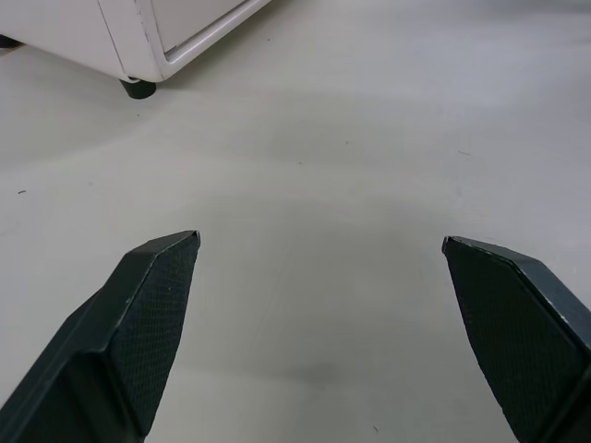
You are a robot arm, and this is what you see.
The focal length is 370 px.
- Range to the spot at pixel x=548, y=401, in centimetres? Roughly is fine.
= 6
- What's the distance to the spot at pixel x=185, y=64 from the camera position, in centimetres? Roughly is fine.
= 20
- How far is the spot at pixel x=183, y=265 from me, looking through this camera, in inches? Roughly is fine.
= 3
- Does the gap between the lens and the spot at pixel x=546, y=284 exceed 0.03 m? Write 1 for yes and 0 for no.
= 1
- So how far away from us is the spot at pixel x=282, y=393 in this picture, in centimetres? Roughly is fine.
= 11
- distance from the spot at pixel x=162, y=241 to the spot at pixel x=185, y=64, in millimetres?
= 152
